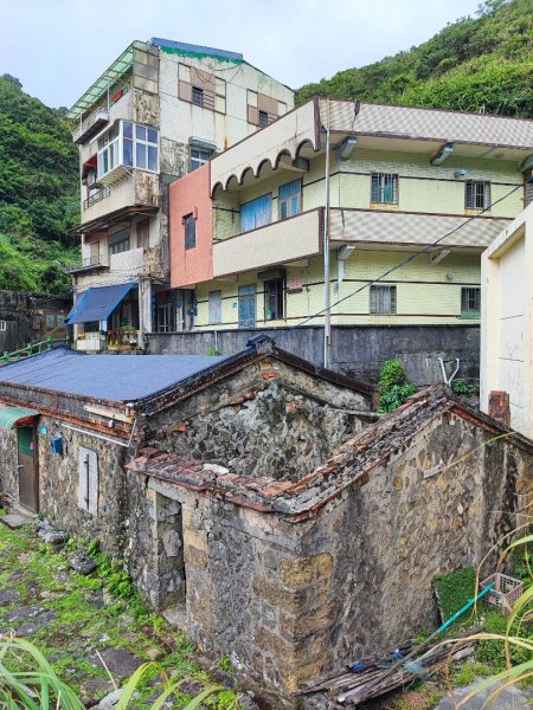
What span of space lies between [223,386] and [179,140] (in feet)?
64.8

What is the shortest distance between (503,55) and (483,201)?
22668mm

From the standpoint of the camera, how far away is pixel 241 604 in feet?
17.9

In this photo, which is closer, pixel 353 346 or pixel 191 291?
pixel 353 346

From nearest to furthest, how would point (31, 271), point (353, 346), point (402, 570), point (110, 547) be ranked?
point (402, 570) < point (110, 547) < point (353, 346) < point (31, 271)

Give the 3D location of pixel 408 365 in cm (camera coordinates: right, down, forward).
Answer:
(439, 31, 1576)

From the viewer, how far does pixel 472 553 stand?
6.45 metres

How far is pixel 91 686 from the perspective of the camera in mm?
5703

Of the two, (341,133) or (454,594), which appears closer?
(454,594)

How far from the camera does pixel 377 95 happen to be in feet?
117

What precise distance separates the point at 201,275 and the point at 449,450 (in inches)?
663

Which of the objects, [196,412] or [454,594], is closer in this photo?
[454,594]

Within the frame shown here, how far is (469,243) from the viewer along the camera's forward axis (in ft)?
55.2

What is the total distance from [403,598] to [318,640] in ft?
4.48

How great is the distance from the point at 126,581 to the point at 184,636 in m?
1.59

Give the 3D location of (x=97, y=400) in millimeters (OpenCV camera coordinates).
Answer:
(-2705, 731, 8133)

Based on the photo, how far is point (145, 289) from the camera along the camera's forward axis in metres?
23.8

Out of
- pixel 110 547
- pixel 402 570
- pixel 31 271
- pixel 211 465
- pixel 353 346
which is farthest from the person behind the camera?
pixel 31 271

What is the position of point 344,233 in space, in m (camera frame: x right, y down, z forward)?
(2.40, -3.75, 15.69)

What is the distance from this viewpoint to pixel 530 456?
6867mm

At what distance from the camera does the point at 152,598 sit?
7.13 meters

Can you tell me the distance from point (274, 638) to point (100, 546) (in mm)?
4742

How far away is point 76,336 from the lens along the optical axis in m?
27.7
